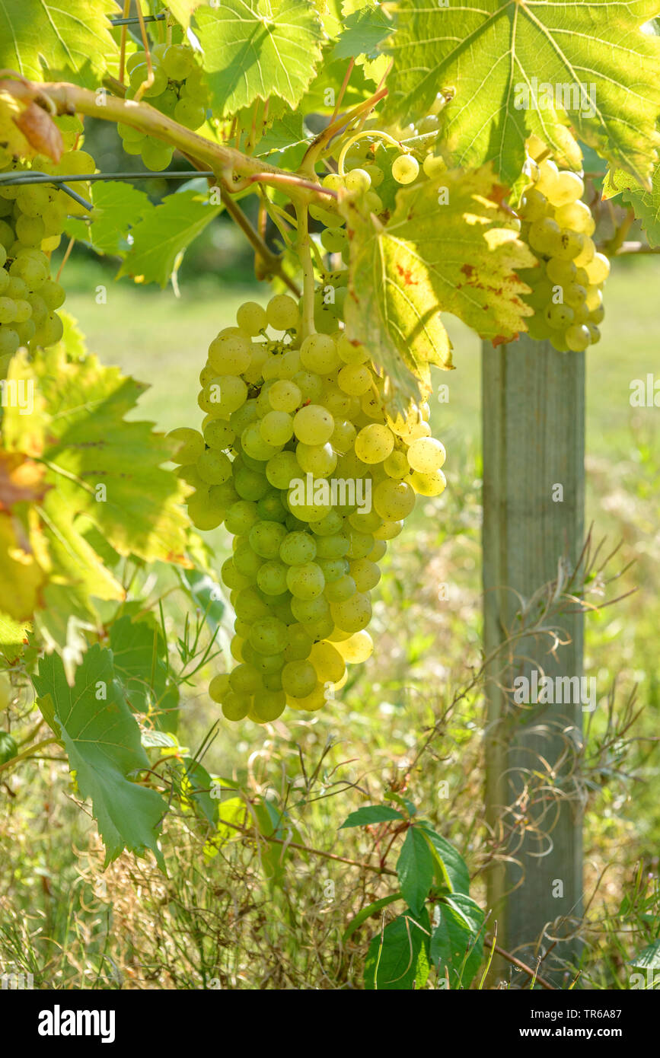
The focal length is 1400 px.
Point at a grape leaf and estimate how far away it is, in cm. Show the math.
Pixel: (435, 274)
Endpoints: (380, 363), (494, 181)
Apparent size = √((494 − 380)² + (363 − 181)²) = 215 px
Actual size ≈ 9.7 cm
Distance from the camera = focal length × actual size / apparent size = 1400 × 9.7 / 215 = 63.2 cm
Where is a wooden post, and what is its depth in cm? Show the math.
Pixel: (524, 569)
Endpoints: (519, 982), (524, 336)
Apparent size = √((524 − 519)² + (982 − 336)²) = 646 px
Actual size ≈ 44.4 cm
Distance from the camera = focal length × actual size / apparent size = 1400 × 44.4 / 646 = 96.2 cm
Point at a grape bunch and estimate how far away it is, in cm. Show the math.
Pixel: (299, 501)
Endpoints: (296, 304), (296, 707)
Apparent size = 707 − 304 = 403 px
Actual size ≈ 19.6 cm
Distance from the camera = focal length × actual size / apparent size = 1400 × 19.6 / 403 = 68.1 cm
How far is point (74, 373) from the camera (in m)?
0.587
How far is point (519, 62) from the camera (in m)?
0.661
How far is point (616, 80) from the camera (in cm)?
65.9
